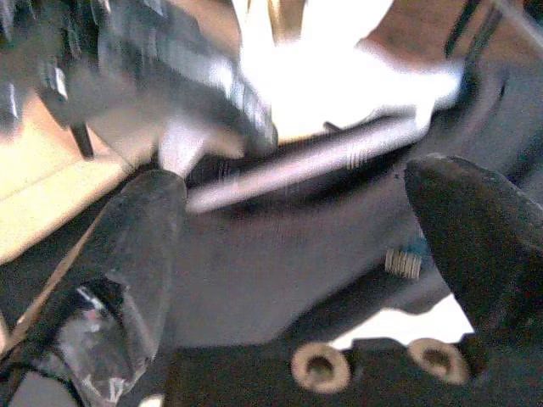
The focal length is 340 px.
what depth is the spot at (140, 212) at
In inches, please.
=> Looks like 2.8 inches.
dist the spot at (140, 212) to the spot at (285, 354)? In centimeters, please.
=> Roughly 4.3 centimeters in a straight line.
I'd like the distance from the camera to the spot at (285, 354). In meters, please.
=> The spot at (285, 354) sits about 0.047 meters away.
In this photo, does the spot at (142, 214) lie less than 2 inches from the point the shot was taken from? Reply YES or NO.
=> NO
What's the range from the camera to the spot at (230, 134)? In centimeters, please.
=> Around 14.1 centimeters.
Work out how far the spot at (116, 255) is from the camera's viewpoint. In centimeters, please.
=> I'd estimate 6.1 centimeters.
